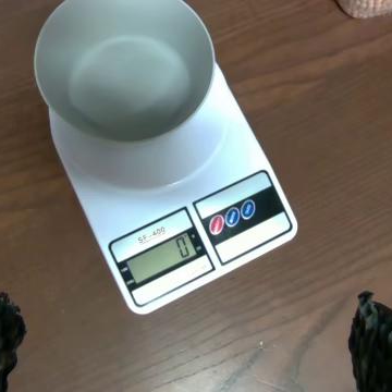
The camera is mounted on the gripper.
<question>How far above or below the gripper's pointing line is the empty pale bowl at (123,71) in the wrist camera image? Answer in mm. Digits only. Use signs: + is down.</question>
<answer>-38</answer>
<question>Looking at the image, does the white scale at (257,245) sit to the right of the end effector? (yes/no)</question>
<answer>Yes.</answer>
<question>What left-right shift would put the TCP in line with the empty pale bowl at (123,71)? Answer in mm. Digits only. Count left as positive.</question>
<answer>51</answer>
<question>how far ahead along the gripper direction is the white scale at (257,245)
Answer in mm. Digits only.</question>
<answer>171</answer>
